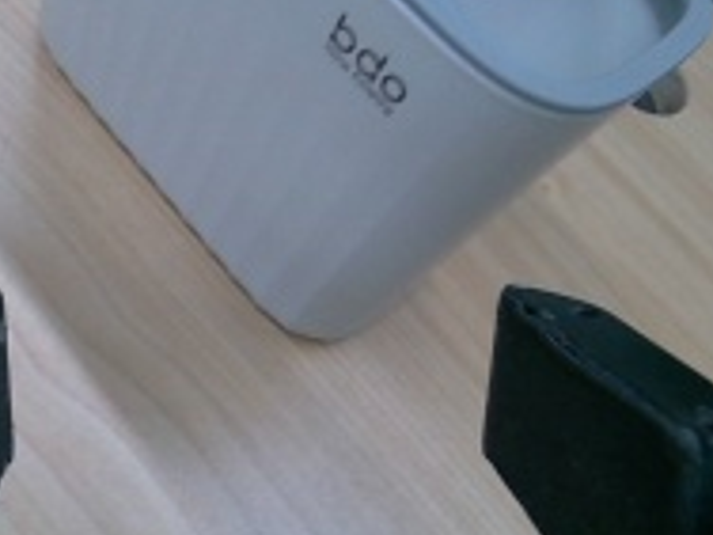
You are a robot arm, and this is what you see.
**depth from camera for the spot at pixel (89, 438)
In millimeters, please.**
199 millimeters

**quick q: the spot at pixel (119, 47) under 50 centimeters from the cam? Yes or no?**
Yes

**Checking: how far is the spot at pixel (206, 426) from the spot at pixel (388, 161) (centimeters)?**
8.8 centimeters

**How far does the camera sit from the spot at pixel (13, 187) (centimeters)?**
22.2 centimeters

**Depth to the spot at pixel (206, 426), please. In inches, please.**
8.5 inches

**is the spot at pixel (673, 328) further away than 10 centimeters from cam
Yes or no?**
Yes

